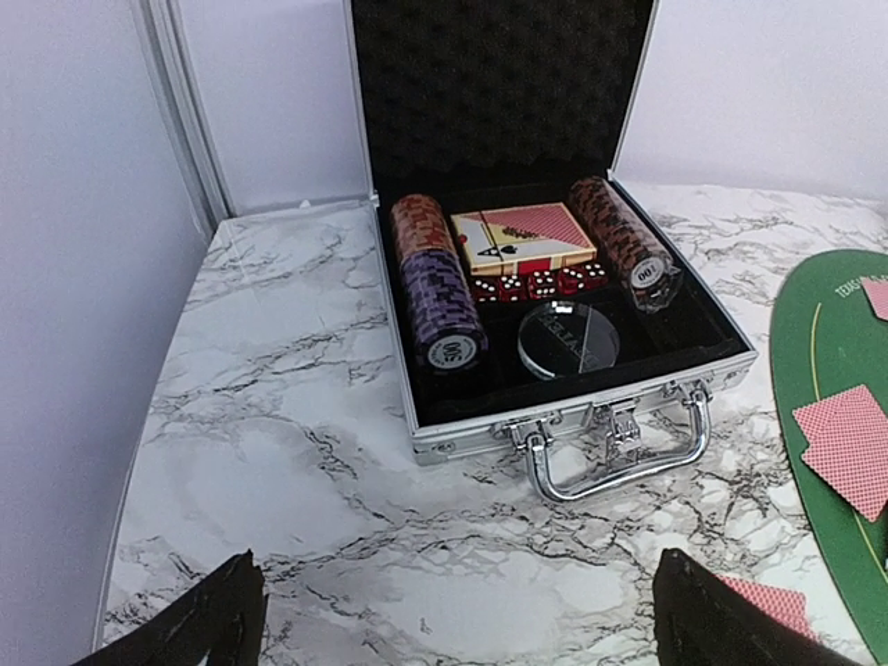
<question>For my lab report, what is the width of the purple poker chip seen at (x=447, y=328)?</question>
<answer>0.036m</answer>
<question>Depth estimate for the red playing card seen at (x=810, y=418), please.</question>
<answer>0.235m</answer>
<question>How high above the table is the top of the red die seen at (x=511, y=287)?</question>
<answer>0.021m</answer>
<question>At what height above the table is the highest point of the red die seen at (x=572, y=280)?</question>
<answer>0.022m</answer>
